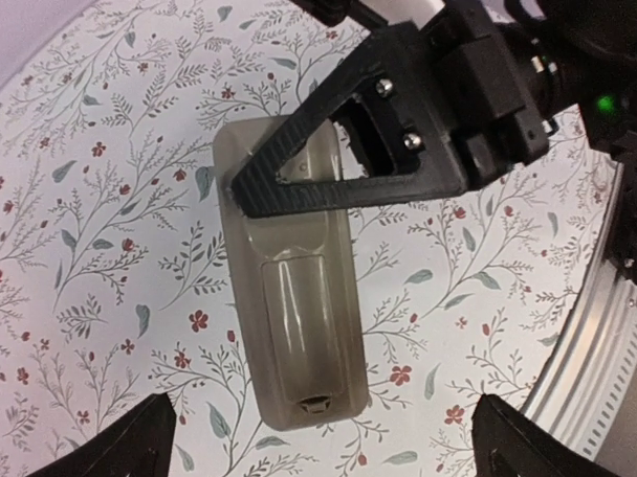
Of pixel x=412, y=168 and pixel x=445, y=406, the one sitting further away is pixel x=445, y=406.
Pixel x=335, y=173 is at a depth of 13.3cm.
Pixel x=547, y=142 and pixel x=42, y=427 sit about 41.5cm from each other.
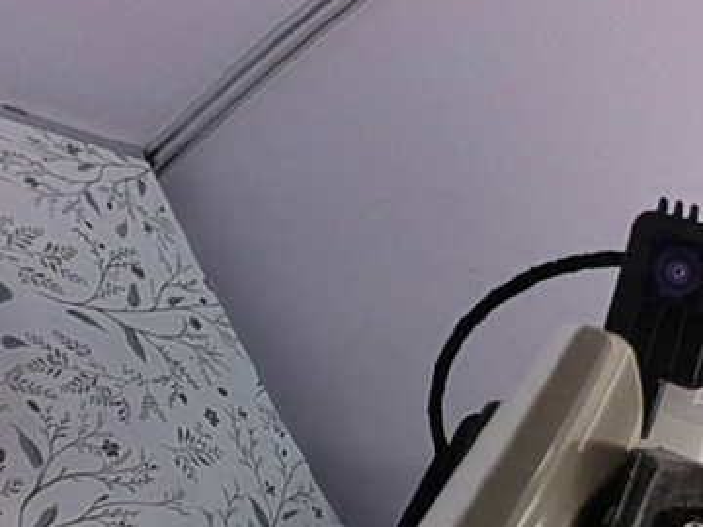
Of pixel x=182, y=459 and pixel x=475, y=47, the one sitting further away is pixel x=475, y=47.
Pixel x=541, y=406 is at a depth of 9.8cm.
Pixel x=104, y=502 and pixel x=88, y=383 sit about 9.4cm from each other.
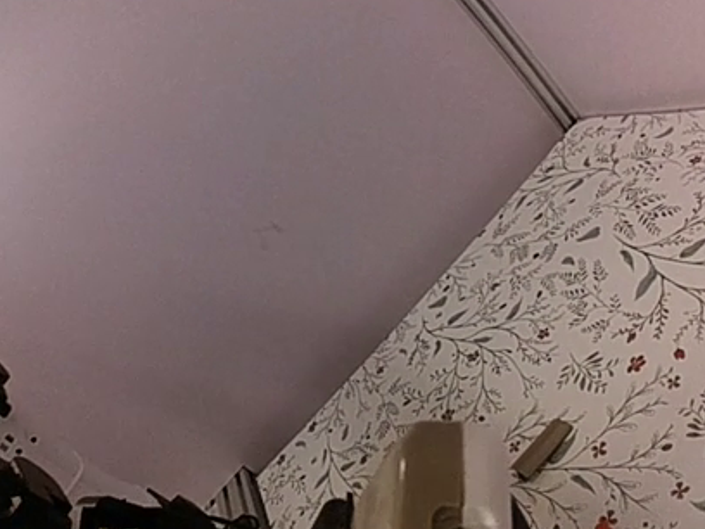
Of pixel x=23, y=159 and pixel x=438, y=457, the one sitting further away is pixel x=23, y=159.
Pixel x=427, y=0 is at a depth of 79.9cm.
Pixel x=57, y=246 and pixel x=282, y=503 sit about 43.0cm from each other.
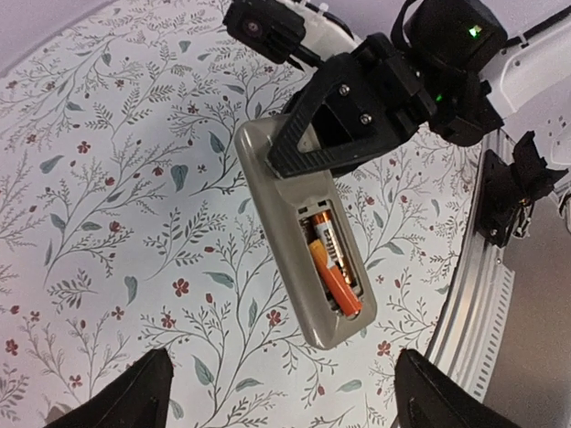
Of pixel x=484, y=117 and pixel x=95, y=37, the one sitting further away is pixel x=95, y=37.
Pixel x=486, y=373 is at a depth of 33.5cm.
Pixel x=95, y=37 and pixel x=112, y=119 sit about 18.2cm from each other.
